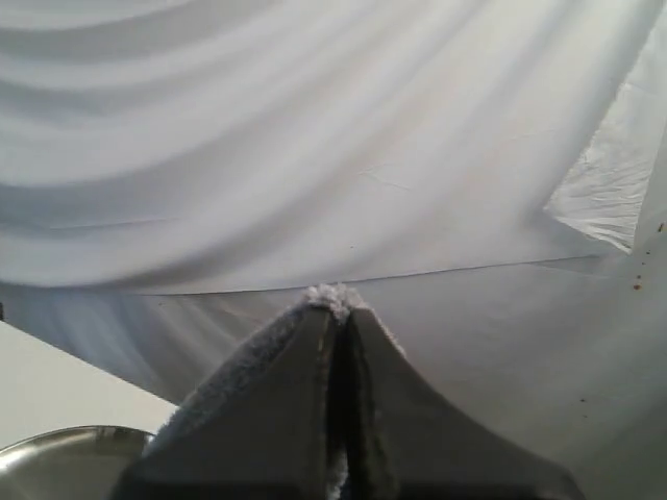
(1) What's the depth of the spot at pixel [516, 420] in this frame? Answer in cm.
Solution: 107.6 centimetres.
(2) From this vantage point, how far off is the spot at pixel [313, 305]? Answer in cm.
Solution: 12.0 centimetres.
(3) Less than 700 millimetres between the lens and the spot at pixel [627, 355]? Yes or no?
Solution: No.
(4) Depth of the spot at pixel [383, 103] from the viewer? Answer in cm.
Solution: 97.2 centimetres.
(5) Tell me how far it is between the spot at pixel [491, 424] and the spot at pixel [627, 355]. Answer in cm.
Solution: 30.4 centimetres.
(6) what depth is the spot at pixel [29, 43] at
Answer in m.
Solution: 1.086 metres.
